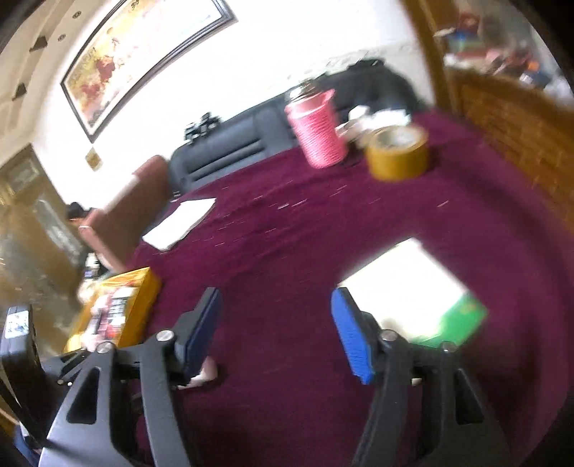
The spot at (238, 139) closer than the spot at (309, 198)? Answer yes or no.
No

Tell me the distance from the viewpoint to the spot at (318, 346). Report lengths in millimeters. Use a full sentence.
The photo places the spot at (318, 346) at a depth of 183 mm.

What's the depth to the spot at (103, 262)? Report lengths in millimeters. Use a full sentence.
The estimated depth of the spot at (103, 262) from the camera is 1193 mm.

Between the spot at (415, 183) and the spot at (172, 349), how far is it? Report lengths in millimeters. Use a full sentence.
A straight line from the spot at (172, 349) to the spot at (415, 183) would be 342 mm long.

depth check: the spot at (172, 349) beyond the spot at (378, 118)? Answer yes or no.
No

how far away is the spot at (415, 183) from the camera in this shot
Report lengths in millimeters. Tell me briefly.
The spot at (415, 183) is at a depth of 275 mm.

